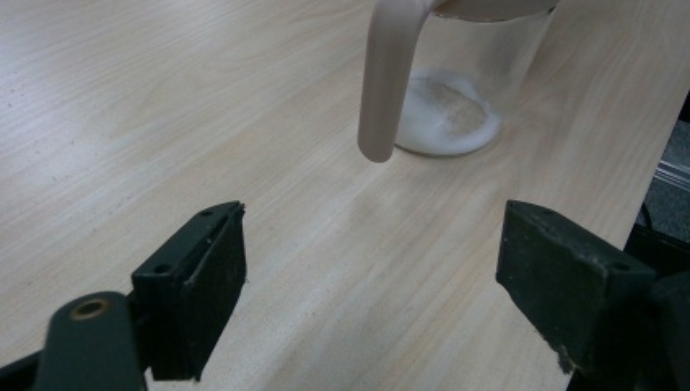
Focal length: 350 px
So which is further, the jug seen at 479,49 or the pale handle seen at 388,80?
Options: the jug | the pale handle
the jug
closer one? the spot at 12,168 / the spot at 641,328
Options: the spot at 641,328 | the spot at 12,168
the spot at 641,328
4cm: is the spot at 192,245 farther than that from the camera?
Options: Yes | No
Yes
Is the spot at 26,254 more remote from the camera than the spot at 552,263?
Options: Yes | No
Yes
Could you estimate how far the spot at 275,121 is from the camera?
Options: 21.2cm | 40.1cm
21.2cm
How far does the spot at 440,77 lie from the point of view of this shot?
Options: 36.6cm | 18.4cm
18.4cm
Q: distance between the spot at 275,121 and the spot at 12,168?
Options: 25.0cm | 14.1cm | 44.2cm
14.1cm
